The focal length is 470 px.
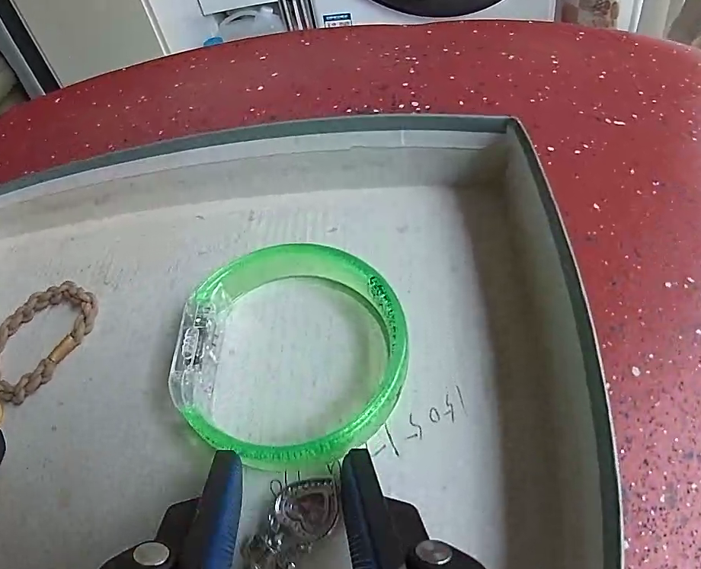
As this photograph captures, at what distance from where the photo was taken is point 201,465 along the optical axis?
0.129 m

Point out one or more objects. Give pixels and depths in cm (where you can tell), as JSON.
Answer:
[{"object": "tan braided bracelet", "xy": [73, 301]}, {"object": "silver heart pendant", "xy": [302, 514], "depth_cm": 11.7}, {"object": "green clear bangle", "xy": [378, 301]}]

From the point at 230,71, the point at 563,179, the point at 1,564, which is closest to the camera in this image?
the point at 1,564

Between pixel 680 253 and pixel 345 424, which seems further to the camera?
pixel 680 253

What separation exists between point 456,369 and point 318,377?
4.3cm

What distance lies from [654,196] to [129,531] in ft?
0.825

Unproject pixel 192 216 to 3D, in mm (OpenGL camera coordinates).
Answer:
(-67, 30, -192)

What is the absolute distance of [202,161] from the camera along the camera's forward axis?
0.180m

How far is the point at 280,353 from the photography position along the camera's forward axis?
5.90 inches

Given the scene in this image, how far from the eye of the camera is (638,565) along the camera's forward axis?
10.3cm

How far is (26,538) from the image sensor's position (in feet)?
0.381

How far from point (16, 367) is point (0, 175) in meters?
0.189

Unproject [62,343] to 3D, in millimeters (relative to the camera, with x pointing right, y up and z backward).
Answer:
(-112, -21, -157)

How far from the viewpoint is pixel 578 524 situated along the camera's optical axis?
0.097 meters

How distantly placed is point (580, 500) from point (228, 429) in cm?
10.4

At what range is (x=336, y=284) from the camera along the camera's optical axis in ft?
0.536

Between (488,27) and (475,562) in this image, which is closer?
(475,562)

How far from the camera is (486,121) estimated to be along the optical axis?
0.164 m
